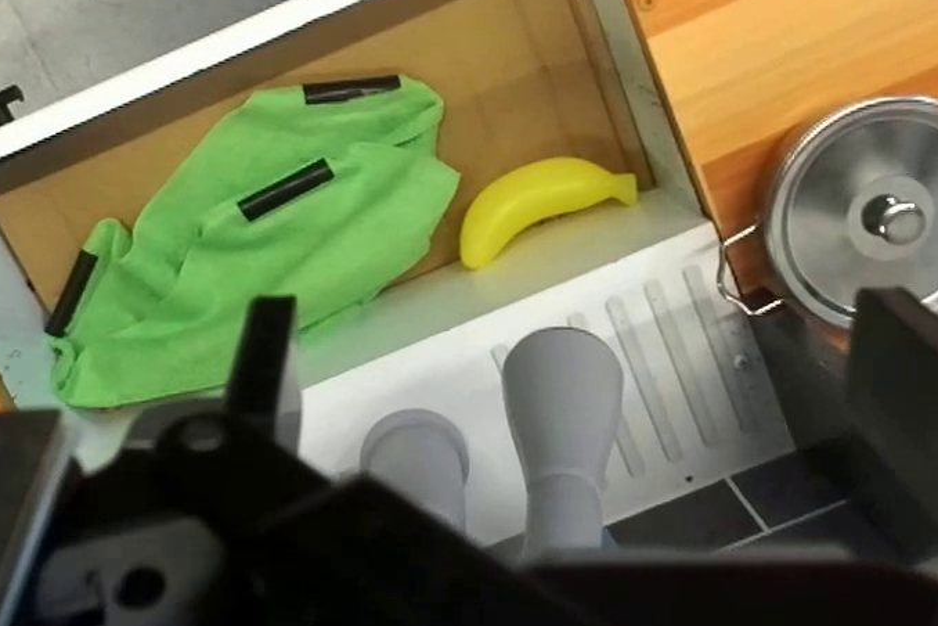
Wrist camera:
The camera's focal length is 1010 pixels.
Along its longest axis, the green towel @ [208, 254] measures 248 millimetres.
